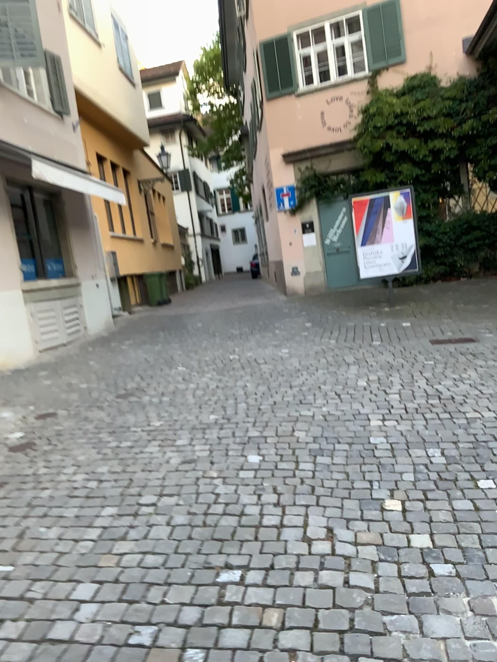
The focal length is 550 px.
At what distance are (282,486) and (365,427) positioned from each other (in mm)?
1045

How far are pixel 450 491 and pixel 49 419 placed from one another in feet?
10.7

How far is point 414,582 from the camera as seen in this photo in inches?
83.3

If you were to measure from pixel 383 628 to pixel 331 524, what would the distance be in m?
0.73

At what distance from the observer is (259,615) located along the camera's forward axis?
1962mm

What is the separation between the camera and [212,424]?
4.14 m

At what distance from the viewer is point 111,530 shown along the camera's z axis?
2682mm

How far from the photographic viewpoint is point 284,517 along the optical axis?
2.68 meters

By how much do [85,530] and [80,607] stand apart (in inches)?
23.9

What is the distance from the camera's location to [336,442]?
11.8 ft

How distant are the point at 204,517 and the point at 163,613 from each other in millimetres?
713

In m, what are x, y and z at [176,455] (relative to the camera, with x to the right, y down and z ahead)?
(-0.46, 0.85, 3.58)

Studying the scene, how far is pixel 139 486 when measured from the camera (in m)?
3.15

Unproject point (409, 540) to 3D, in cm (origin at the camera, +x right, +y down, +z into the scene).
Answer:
(71, 95, 243)

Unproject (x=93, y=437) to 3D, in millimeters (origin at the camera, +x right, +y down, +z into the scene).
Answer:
(-1146, 843, 4117)

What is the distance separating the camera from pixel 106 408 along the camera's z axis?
4.76 meters

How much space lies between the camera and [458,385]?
4.57m
